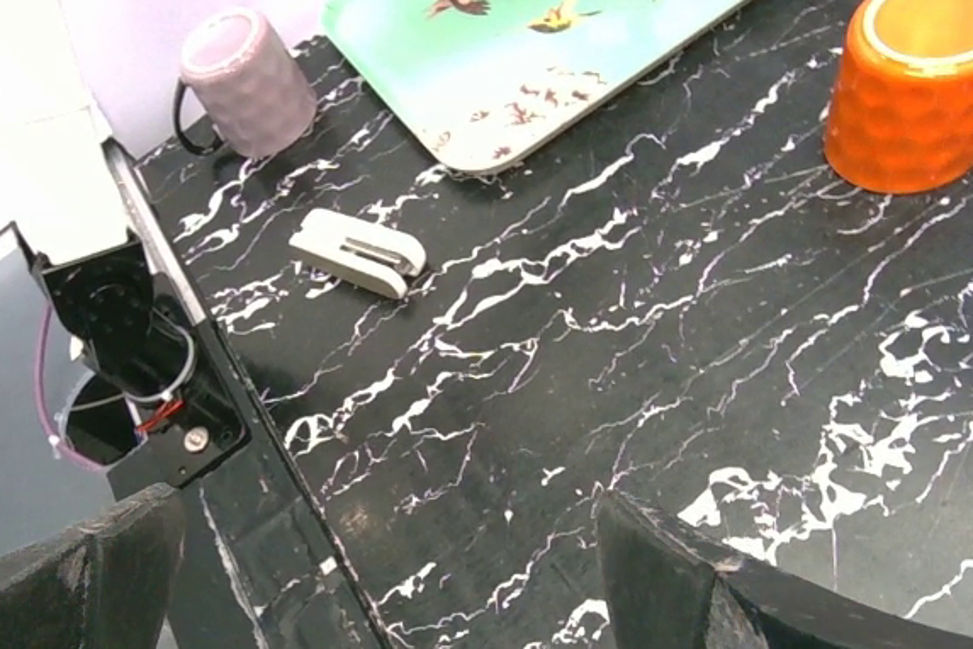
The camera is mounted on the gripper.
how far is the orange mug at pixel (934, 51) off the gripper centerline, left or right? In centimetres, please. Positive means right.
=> +27.3
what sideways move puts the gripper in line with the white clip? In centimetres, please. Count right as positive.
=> -2.9
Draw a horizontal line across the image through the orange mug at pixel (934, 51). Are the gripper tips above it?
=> no
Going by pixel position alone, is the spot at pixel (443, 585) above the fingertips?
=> no
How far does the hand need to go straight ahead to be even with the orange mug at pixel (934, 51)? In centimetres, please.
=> 29.6
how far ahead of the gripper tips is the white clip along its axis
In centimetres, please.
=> 34.7
